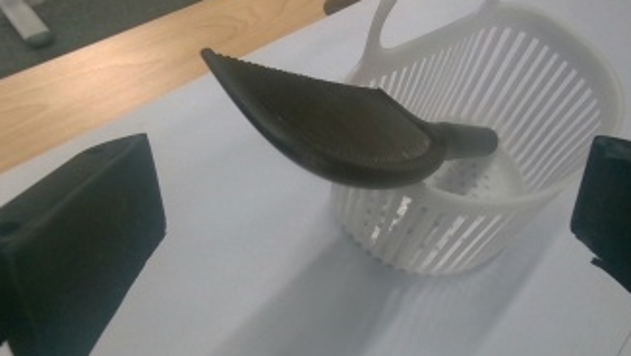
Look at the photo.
The range from the camera to the black spatula at (341, 132) is 12.0 centimetres.
The range from the camera to the white basket at (511, 151) is 25.7 centimetres.
The range from the camera to the spot at pixel (146, 109) is 28.2 centimetres.
The range from the camera to the spot at pixel (91, 22) is 129.2 centimetres.
The range from the camera to the spot at pixel (291, 314) is 21.2 centimetres.
The range from the camera to the spot at pixel (568, 240) is 24.6 centimetres.
The spot at pixel (337, 59) appears at a camera distance of 32.2 centimetres.
The photo places the spot at pixel (310, 198) at a depth of 25.2 centimetres.
